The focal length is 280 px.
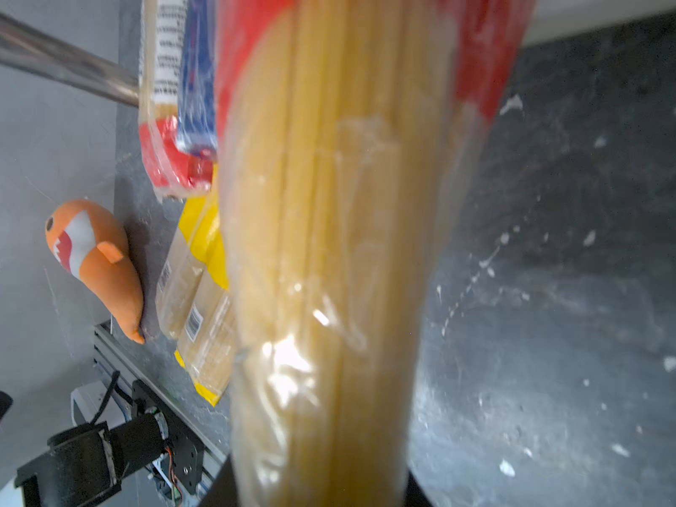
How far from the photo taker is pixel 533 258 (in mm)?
171

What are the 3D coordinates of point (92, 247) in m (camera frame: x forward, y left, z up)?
(0.391, 0.365, 0.008)

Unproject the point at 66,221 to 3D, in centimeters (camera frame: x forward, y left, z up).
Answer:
(38.3, 39.8, 4.4)

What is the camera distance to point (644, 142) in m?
0.148

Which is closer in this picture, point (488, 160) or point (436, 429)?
point (488, 160)

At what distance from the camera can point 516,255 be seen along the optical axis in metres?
0.175

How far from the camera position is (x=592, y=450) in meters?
0.162

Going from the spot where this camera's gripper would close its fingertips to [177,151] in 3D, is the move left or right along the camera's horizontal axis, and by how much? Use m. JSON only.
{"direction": "left", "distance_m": 0.108}

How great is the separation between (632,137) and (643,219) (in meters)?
0.037

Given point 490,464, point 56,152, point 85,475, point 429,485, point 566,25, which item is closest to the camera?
point 566,25

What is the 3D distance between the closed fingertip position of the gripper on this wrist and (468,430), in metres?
0.147

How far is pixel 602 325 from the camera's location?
158 mm

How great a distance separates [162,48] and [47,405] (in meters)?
0.715

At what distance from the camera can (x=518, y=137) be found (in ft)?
0.567

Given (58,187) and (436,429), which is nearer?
(436,429)

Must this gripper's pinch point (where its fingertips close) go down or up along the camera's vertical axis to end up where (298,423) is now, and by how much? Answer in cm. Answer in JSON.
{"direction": "up", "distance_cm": 1.9}

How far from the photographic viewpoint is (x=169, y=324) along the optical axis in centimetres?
33.2

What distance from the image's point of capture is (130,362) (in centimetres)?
47.9

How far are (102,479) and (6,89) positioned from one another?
0.573 metres

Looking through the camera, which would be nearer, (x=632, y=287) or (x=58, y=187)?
(x=632, y=287)

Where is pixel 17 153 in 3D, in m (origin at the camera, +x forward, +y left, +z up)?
(0.435, 0.543, 0.159)

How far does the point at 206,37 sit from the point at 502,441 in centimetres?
27.9

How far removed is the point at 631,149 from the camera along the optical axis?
0.150 metres

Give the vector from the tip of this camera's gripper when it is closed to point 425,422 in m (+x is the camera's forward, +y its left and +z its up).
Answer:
(0.113, -0.070, -0.061)

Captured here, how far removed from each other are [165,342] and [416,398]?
14.70 inches

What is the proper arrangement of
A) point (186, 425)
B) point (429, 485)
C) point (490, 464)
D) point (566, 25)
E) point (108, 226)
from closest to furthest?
point (566, 25), point (490, 464), point (429, 485), point (186, 425), point (108, 226)

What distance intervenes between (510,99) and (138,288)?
0.508 meters
